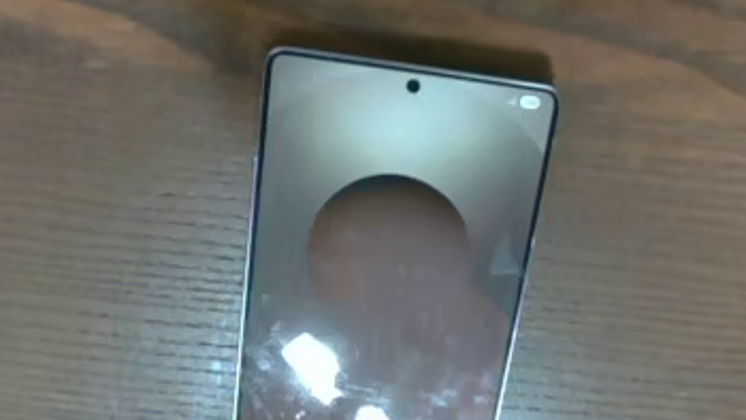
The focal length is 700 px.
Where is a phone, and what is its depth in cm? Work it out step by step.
Position in the image: (403, 148)
Opposite edges: (246, 309), (513, 341)
Span in pixels = sqrt((513 - 246)^2 + (341 - 309)^2) = 269 px
True span: about 7.6 cm
Depth = focal length * true span / span in pixels = 700 * 7.6 / 269 = 19.8 cm
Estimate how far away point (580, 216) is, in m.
0.197
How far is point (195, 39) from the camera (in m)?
0.181
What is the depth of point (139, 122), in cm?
18.7
